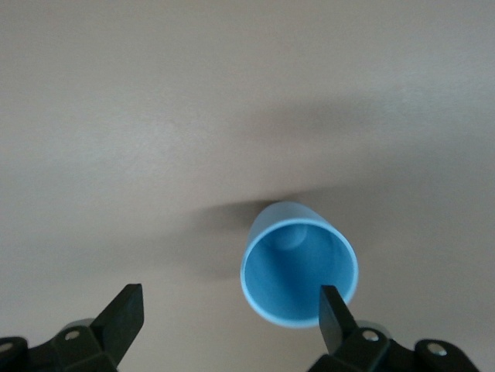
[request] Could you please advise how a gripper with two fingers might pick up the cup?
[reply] Close the fingers gently on opposite sides of the cup, or pinch its rim, so that it isn't squashed.
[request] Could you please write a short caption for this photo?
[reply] A gripper's two black fingers reach towards a light blue cup on a plain, pale surface.
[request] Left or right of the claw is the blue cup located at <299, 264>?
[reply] right
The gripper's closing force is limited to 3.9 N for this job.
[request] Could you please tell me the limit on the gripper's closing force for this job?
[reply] The closing force is limited to 3.9 N.
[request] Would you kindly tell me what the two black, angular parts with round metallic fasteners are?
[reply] They appear to be the fingers of the gripper.
